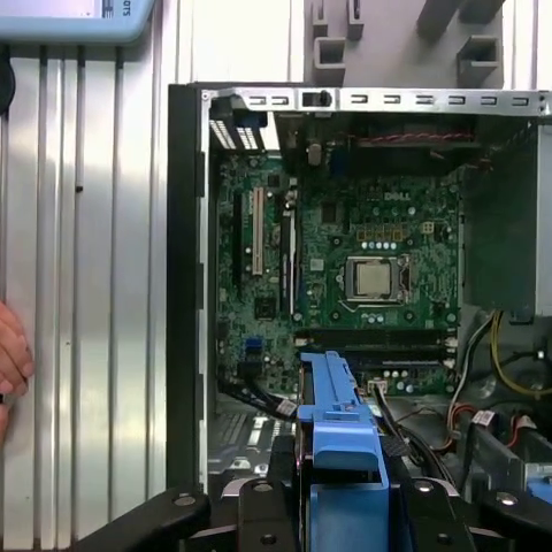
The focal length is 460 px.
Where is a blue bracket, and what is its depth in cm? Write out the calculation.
Pixel: (347, 447)
Edge pixels: (313, 455), (381, 448)
Apparent span = √((381 − 313)² + (455 − 448)²) = 68 px
Actual span ≈ 1.9 cm
Depth = focal length × actual span ÷ apparent span = 460 × 1.9 ÷ 68 = 12.9 cm
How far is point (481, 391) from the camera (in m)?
0.47
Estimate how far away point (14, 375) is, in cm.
46.3
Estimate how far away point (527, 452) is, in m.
0.38
